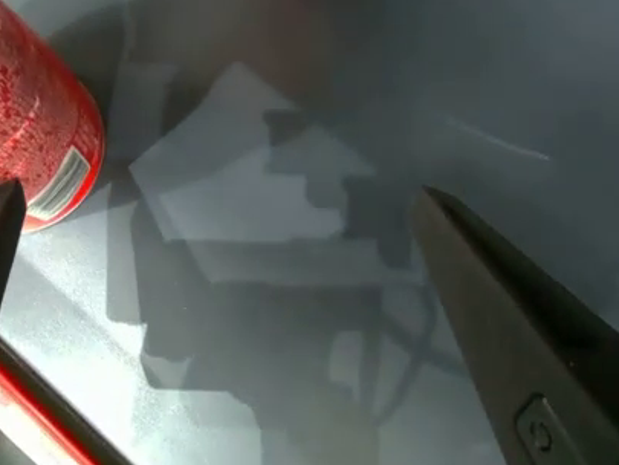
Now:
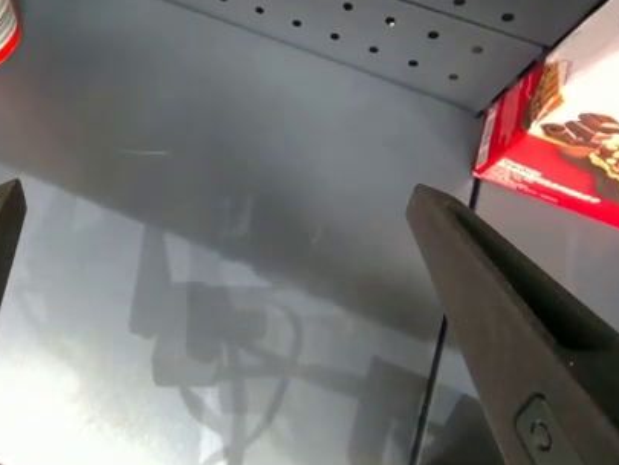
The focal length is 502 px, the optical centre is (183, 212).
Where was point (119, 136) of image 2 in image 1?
[465, 101]
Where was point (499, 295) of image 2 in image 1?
on the gripper
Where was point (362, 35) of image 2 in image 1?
out of view
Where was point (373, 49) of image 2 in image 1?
out of view
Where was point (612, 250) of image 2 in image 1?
out of view
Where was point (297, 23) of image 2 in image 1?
out of view
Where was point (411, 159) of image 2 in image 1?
out of view
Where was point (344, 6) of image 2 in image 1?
out of view
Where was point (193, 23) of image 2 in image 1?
out of view
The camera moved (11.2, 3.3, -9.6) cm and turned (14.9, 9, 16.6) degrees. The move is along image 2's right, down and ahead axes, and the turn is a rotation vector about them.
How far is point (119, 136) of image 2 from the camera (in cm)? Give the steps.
In image 1: (465, 101)
Lens distortion: small
With the camera's turn undone = (465, 101) rotated by (-14.9, -9, -16.6) degrees = (341, 178)
Parallax in x = 341 − 119 = 222 px
Pixels from centre = 341 − 183 = 158 px
Depth = (focal length × move right − pixels from centre × move ahead) ÷ parallax = (502 × 11.2 − 158 × (-9.6)) ÷ 222 = (5622.4 − (-1516.8)) ÷ 222 = 7139.2 ÷ 222 = 32.2 cm
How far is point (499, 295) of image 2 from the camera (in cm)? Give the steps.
In image 1: it moves with the camera, so can't triangulate
Estimated depth ≈ 8.7 cm
